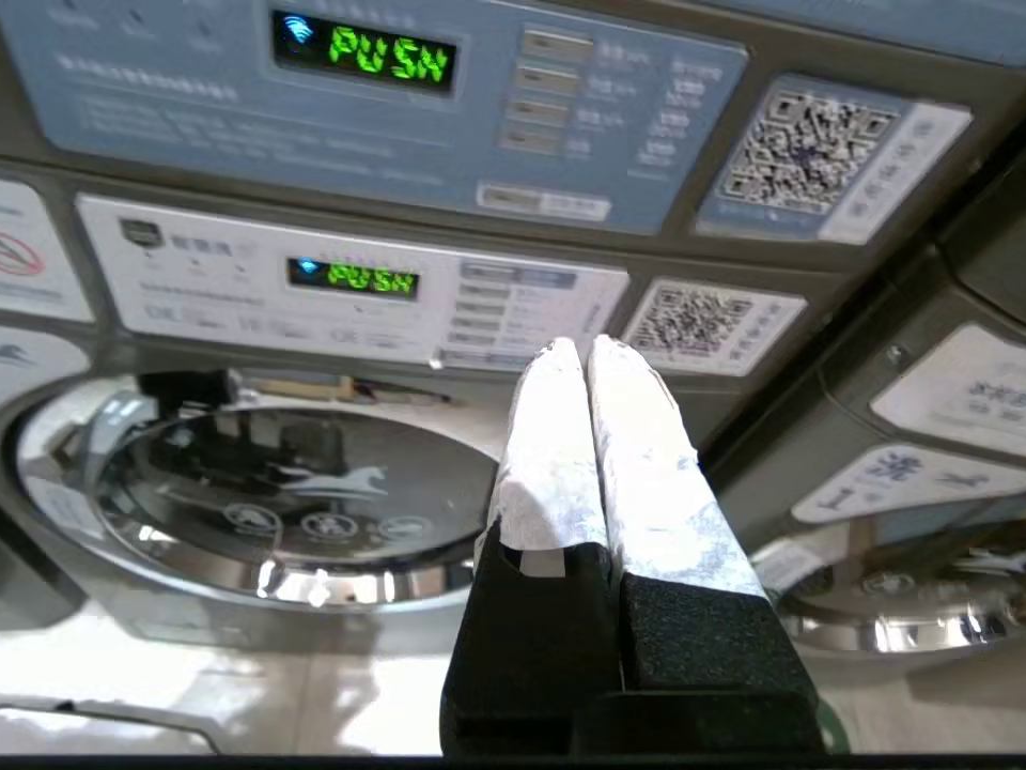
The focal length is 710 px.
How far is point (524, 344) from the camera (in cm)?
43.3
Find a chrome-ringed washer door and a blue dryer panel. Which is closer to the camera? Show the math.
Chrome-ringed washer door: at (268, 503), depth ~ 66.4 cm
Blue dryer panel: at (375, 97), depth ~ 28.3 cm
Compare the depths: 28.3 < 66.4
Answer: blue dryer panel
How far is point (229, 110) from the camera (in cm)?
28.6
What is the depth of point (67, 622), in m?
1.074
